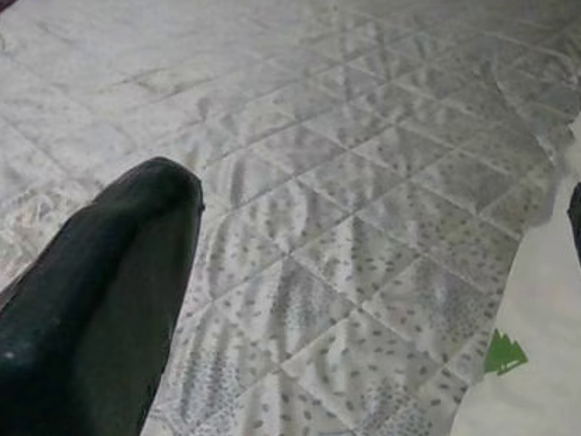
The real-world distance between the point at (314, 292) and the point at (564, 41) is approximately 0.713 metres.
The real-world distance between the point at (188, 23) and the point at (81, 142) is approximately 0.406 metres.
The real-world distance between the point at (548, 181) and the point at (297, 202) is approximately 0.310 metres.
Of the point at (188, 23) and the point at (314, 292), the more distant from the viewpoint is the point at (188, 23).
